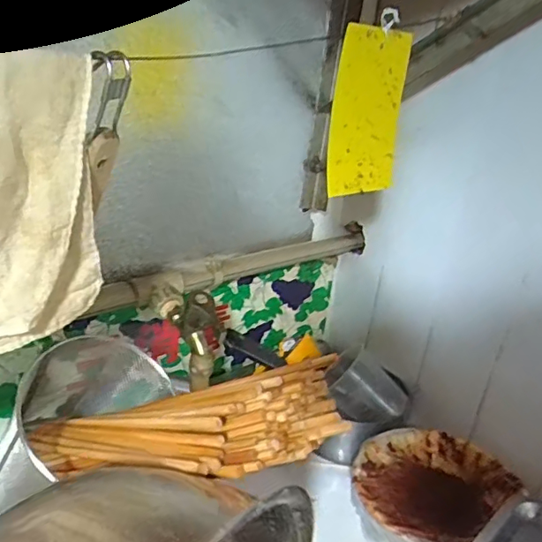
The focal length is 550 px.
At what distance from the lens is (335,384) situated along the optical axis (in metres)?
0.78

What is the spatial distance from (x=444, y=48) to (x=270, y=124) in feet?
0.73

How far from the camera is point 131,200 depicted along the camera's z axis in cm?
63.2

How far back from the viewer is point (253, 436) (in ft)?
1.06

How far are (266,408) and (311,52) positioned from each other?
50.4cm

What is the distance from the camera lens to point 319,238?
83.9cm

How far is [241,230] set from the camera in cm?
72.7

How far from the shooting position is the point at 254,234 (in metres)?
0.75

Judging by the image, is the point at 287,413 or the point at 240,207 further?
the point at 240,207

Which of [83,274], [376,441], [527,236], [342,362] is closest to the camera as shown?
[83,274]

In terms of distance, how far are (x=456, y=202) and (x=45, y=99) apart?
52.9 centimetres

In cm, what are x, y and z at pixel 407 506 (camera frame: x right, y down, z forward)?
(16.1, 27.8, 64.6)

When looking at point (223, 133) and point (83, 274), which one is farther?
point (223, 133)

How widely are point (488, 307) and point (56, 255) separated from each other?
0.54 meters

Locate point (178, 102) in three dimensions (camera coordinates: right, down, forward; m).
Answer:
(-0.105, -0.192, 0.624)

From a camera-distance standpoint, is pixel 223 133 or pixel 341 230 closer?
pixel 223 133

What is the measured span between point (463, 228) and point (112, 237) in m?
0.43

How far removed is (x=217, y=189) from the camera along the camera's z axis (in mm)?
685

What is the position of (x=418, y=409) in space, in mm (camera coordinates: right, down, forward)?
(224, 210, 828)

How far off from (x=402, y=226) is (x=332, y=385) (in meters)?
0.25

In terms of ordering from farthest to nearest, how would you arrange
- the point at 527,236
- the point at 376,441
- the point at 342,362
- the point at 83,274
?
the point at 342,362, the point at 376,441, the point at 527,236, the point at 83,274

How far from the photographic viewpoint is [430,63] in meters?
0.63

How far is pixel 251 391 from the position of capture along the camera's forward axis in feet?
1.13
